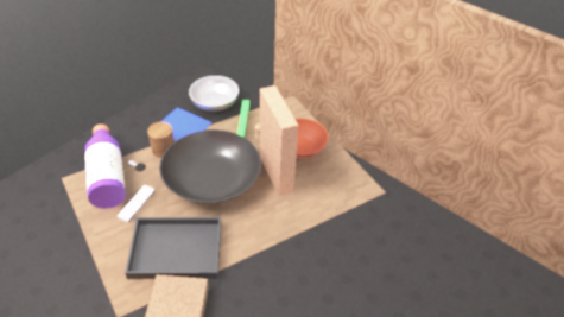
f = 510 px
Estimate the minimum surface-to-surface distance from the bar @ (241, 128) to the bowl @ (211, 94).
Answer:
1.3 cm
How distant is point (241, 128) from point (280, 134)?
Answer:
21.7 cm
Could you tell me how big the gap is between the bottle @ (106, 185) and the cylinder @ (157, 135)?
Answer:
5.6 cm
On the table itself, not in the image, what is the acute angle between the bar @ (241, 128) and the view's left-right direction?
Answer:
87°
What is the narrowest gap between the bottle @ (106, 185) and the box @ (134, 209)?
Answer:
1.0 cm
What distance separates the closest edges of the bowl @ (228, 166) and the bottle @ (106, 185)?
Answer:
6.4 cm
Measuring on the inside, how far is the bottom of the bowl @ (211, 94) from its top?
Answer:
2.7 cm
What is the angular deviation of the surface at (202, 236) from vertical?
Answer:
90°
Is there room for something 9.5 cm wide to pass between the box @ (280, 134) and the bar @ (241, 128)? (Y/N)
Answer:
N
